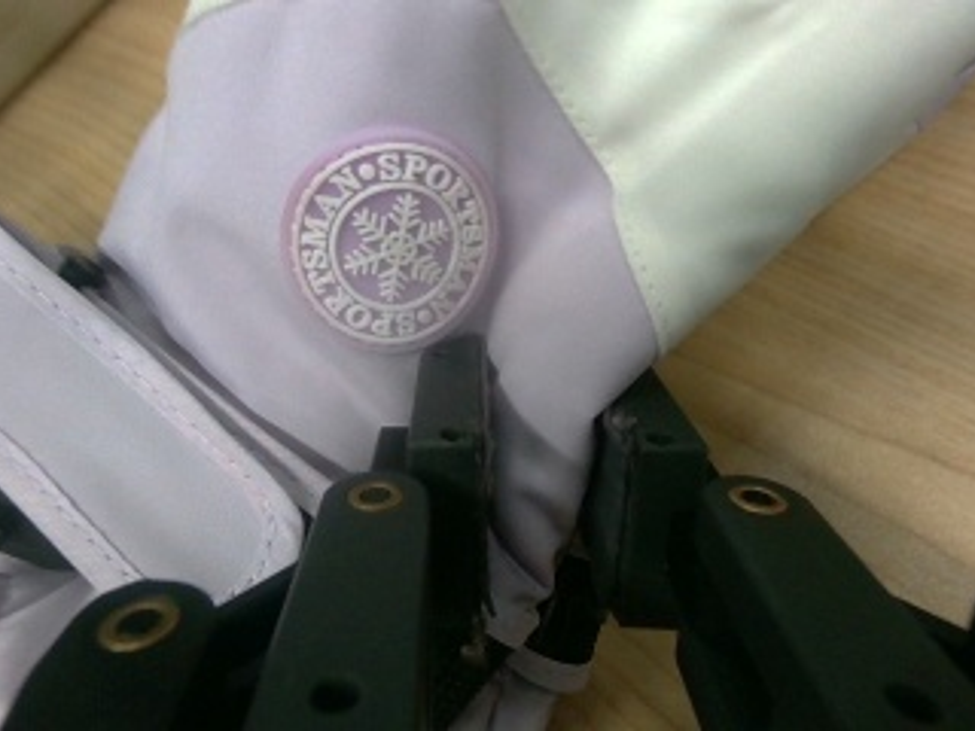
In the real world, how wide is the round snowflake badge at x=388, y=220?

2.8 centimetres

